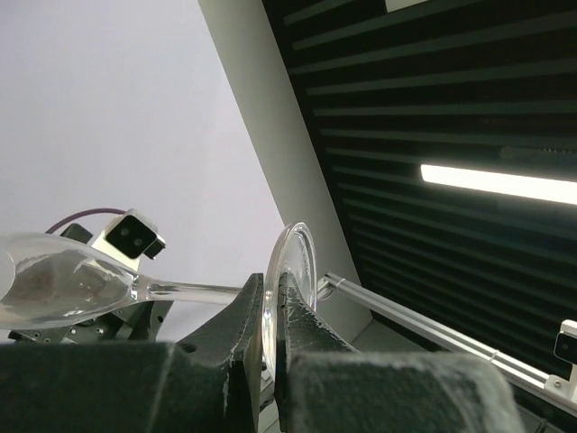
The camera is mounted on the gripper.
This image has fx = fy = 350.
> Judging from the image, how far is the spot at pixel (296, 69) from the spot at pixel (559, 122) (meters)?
1.43
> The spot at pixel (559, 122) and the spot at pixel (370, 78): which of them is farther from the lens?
spot at pixel (370, 78)
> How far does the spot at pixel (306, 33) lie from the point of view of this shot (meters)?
1.91
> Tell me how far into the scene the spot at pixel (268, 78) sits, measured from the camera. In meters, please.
2.10
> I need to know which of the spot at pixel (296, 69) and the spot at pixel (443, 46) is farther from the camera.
spot at pixel (296, 69)
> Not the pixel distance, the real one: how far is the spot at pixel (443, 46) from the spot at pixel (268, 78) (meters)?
1.07
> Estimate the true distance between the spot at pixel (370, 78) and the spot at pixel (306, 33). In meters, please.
0.48
